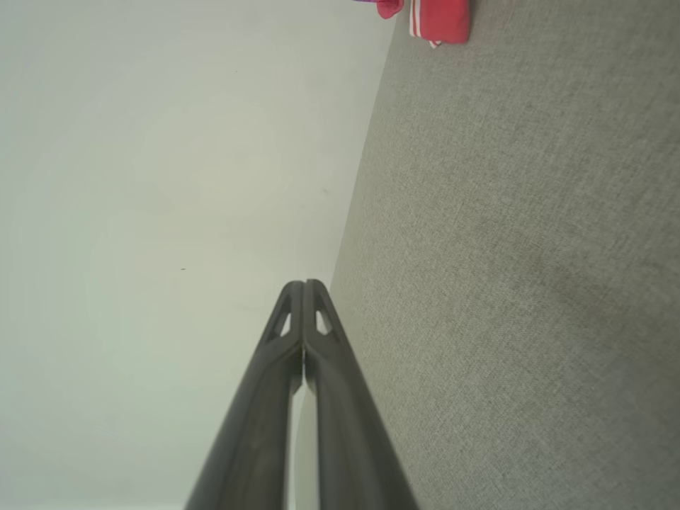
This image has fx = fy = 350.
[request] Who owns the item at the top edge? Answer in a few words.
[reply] Can't tell from the photo.
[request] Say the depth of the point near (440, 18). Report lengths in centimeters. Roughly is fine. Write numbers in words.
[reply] Twenty-three centimetres
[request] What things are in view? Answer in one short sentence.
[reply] A gray woven-looking surface, a pale wall, the gripper's dark fingers, and red and purple items partly in view at the top.
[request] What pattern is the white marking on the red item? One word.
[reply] Stripes
